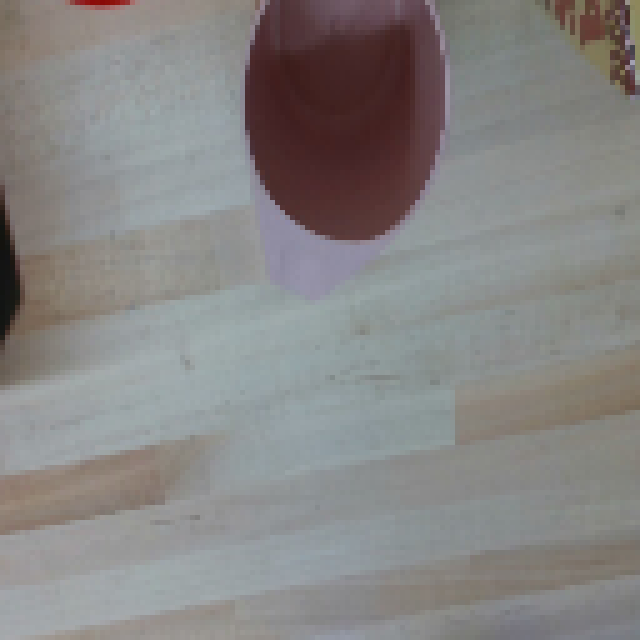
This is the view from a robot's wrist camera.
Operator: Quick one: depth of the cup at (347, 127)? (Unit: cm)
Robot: 33.3cm
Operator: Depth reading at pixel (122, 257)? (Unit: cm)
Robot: 36.3cm
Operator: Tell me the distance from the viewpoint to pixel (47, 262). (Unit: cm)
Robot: 36.4cm
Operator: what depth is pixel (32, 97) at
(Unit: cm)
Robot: 33.3cm
